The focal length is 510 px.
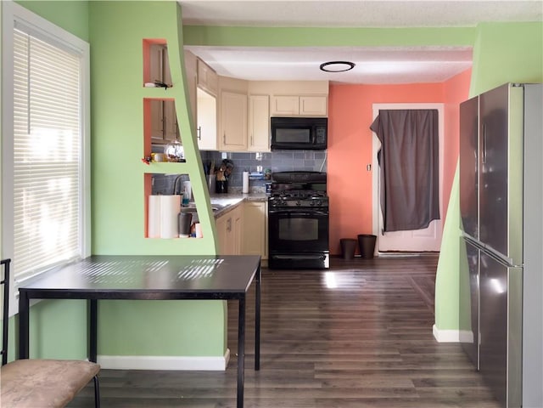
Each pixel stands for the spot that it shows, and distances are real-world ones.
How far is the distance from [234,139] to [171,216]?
10.8ft

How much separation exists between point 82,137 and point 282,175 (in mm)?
3937

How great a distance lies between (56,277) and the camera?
2.39 m

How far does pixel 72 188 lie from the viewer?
2.81 m

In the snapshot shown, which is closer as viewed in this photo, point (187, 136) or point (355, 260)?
point (187, 136)

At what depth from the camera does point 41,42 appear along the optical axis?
2430 millimetres

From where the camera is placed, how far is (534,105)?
2289 millimetres

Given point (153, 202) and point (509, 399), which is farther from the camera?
point (153, 202)

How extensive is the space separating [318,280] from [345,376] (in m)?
2.48

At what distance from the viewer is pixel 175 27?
2.93 meters

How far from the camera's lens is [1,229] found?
6.91 feet

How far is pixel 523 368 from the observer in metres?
2.36

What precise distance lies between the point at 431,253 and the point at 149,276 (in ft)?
16.9

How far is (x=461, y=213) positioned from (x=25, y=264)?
250cm

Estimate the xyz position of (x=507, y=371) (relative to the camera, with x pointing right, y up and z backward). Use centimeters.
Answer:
(112, -79, -241)

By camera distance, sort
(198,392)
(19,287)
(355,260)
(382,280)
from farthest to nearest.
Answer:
(355,260)
(382,280)
(198,392)
(19,287)

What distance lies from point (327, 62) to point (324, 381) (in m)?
3.31

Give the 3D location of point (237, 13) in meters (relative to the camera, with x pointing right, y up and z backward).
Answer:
(-0.21, 1.16, -3.09)

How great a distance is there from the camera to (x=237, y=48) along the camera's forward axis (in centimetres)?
352

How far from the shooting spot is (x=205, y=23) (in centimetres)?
332

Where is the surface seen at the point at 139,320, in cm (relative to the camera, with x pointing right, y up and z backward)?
(-79, -70, -303)

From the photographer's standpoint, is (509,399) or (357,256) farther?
(357,256)

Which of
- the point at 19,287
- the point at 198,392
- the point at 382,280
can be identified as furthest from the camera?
the point at 382,280
